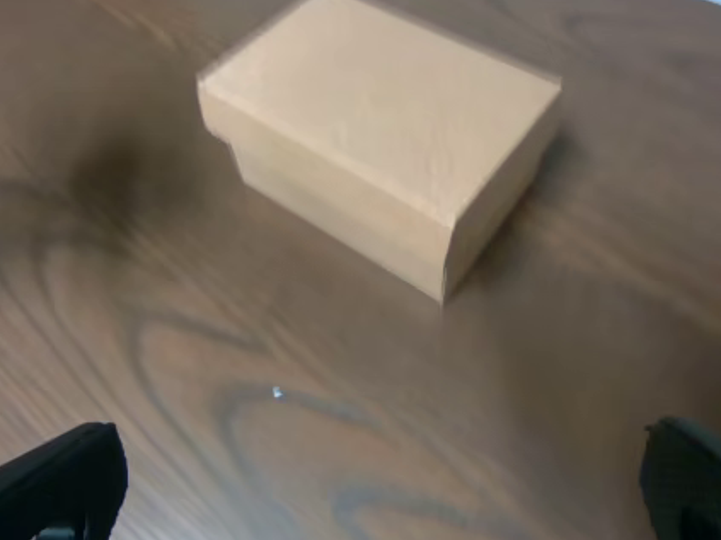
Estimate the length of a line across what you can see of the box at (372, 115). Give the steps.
Real span ≈ 16.0 cm
Edges: (309, 220), (427, 27)
Span in pixels = √((427 - 309)² + (220 - 27)²) = 226 px
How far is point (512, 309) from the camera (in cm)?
38.5
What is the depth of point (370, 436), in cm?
34.6
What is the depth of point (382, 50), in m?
0.371
